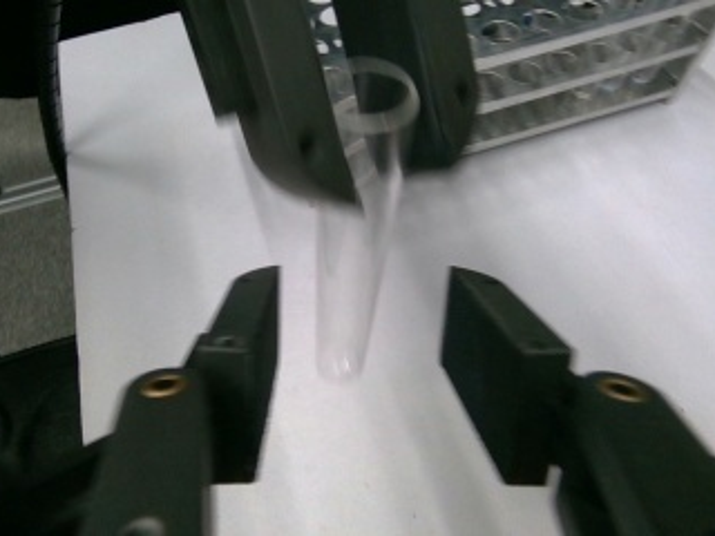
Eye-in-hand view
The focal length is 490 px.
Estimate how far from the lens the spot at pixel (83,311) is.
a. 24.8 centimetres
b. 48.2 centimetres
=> a. 24.8 centimetres
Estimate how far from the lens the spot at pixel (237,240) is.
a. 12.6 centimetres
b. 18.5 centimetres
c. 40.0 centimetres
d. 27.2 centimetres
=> d. 27.2 centimetres
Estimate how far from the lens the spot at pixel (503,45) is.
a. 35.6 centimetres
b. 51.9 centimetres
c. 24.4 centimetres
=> c. 24.4 centimetres
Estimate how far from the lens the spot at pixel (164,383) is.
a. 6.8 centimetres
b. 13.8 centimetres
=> a. 6.8 centimetres
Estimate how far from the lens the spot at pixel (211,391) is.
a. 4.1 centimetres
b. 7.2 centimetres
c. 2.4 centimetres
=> b. 7.2 centimetres
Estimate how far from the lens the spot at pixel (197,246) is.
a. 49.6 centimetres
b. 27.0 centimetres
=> b. 27.0 centimetres
